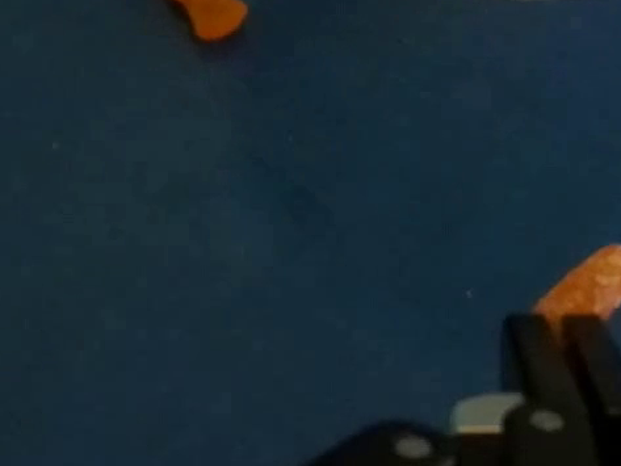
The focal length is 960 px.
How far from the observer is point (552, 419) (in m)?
0.126

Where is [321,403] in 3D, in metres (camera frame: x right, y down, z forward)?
(0.003, 0.039, 0.220)

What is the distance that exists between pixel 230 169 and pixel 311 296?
36mm

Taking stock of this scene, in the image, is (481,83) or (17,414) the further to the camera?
(481,83)

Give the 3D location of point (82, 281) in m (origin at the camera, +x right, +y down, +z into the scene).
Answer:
(-0.052, 0.011, 0.226)

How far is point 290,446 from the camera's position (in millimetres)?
218

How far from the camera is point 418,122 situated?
238mm

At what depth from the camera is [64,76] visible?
237 millimetres

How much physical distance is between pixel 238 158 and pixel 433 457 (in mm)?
128

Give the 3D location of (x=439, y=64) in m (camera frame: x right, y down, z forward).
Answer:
(0.033, -0.042, 0.242)

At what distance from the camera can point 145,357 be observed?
22.2cm

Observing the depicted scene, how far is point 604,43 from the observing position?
245mm

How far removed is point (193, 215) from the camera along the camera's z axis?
0.230 meters

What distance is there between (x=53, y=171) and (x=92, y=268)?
0.99 inches

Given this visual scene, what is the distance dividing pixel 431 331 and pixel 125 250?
0.242 feet

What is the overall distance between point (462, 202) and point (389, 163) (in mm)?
20

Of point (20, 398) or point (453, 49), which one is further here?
point (453, 49)

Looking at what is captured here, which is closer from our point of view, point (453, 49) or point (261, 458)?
point (261, 458)

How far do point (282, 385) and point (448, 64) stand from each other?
3.54 inches

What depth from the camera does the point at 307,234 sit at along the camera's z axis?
230 mm

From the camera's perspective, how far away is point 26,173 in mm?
231
